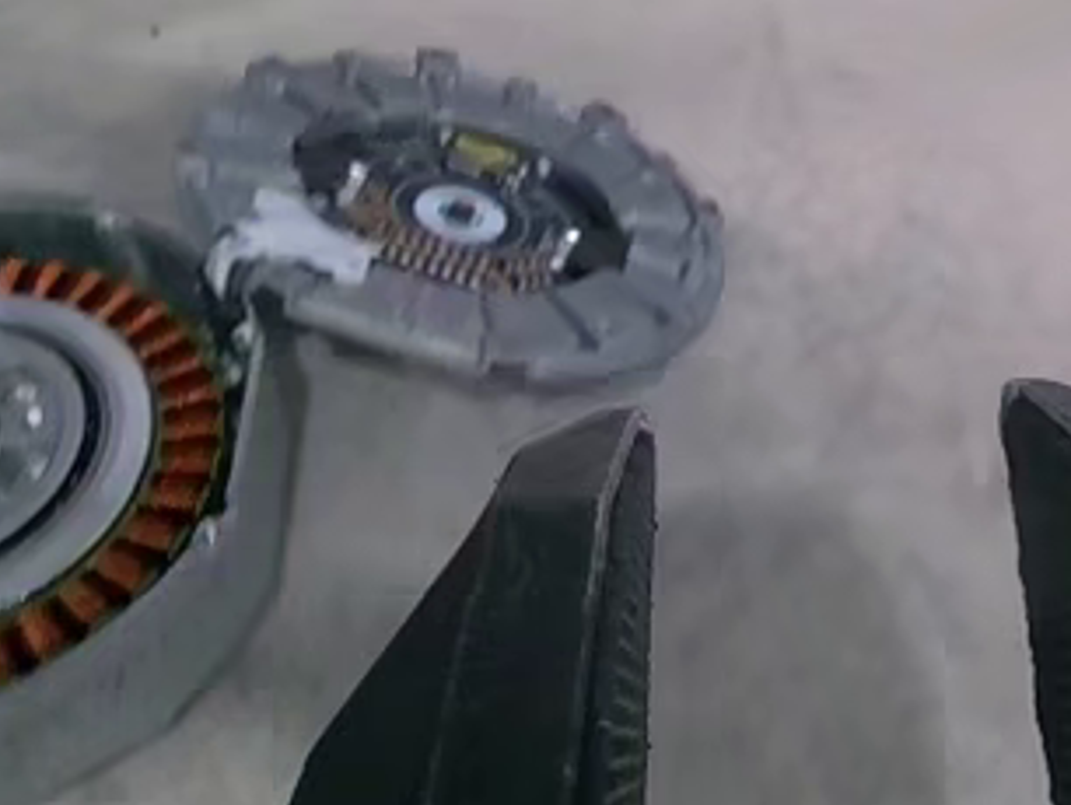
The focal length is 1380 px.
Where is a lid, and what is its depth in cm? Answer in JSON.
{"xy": [446, 218], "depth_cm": 20.3}
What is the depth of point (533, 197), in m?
0.21
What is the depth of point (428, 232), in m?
0.20
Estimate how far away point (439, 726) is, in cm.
6.6
